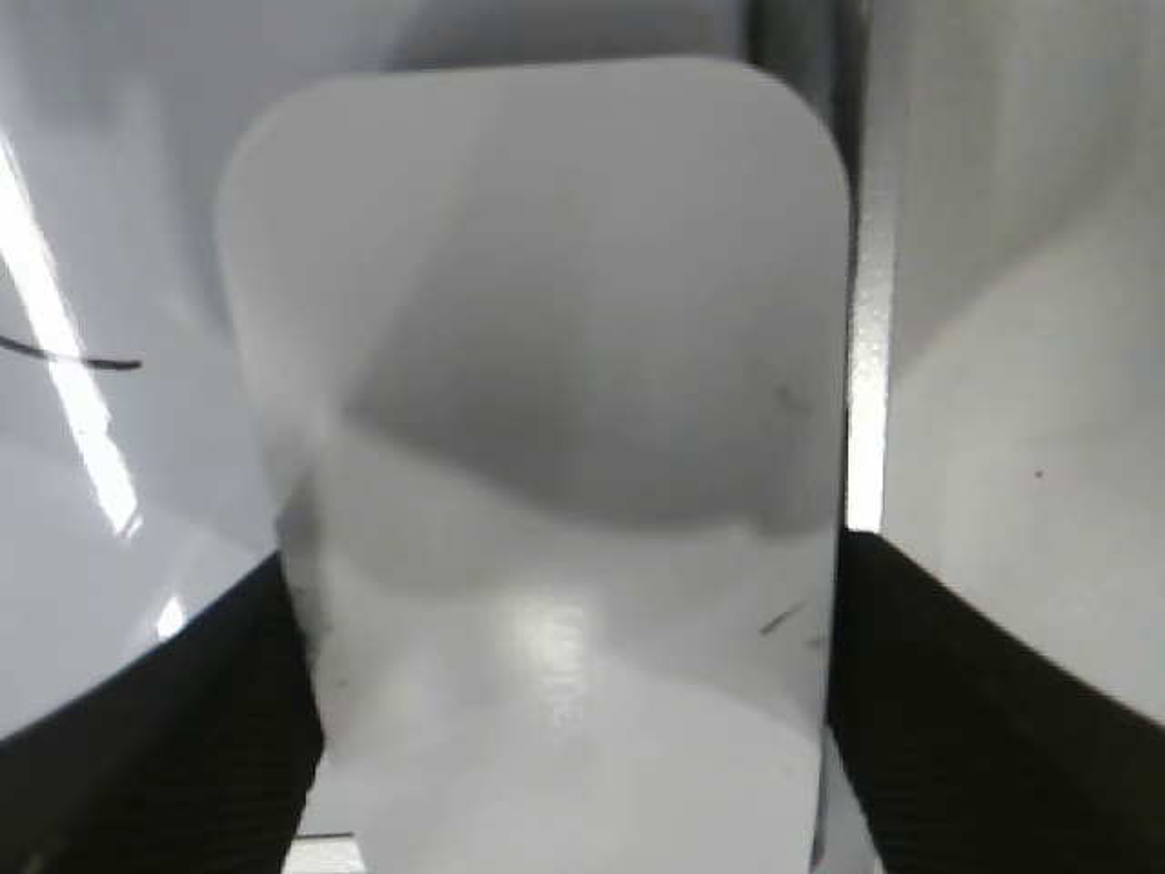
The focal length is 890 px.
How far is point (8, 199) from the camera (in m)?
0.12
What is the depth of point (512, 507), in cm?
9.7
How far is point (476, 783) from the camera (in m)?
0.11
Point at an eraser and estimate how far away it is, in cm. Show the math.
Location: (556, 457)
Edges: (277, 465), (838, 465)
Span in pixels = 838 − 277 = 561 px
Real span ≈ 6.0 cm
Depth = focal length × real span / span in pixels = 890 × 6.0 / 561 = 9.5 cm
